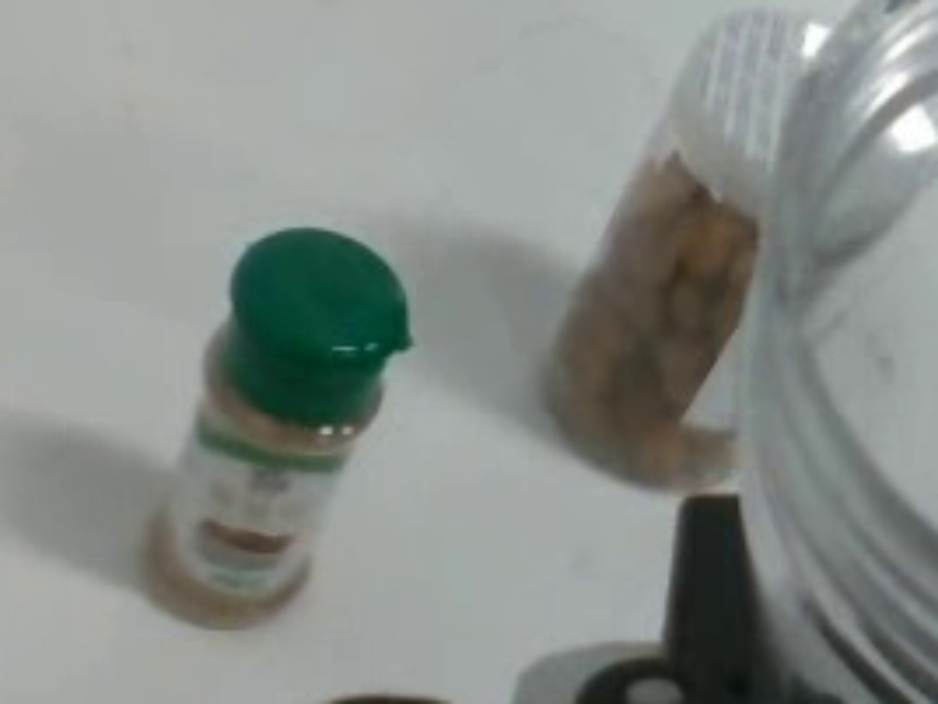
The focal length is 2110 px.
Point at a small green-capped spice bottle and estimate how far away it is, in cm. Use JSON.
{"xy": [309, 341], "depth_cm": 42.0}
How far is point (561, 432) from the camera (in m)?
0.563
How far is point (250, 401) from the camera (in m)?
0.433
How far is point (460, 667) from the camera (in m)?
0.504
